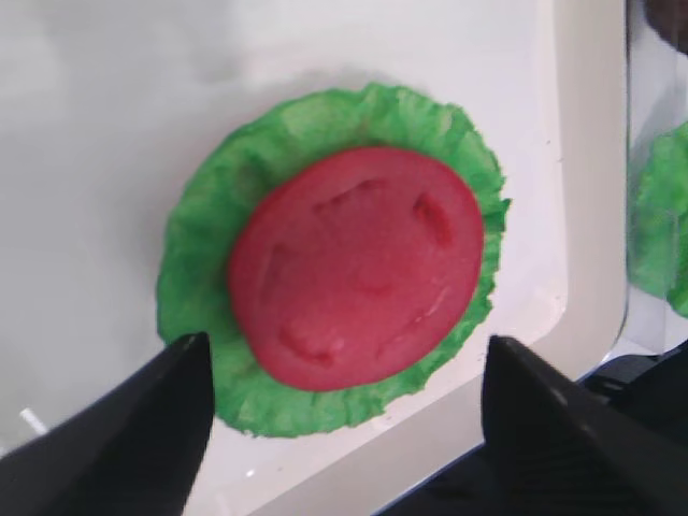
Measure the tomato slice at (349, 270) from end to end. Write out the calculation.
Actual size ≈ 8.0 cm
Opposite edges: (241, 327), (477, 205)
Apparent size = √((477 − 241)² + (327 − 205)²) = 266 px
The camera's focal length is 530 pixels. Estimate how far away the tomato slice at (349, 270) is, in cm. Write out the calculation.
Depth = focal length × actual size ÷ apparent size = 530 × 8.0 ÷ 266 = 15.9 cm
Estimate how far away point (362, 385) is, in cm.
18.5
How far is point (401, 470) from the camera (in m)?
0.223
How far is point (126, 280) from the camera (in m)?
0.155
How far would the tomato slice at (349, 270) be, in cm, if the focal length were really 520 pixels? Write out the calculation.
Depth = focal length × actual size ÷ apparent size = 520 × 8.0 ÷ 266 = 15.6 cm
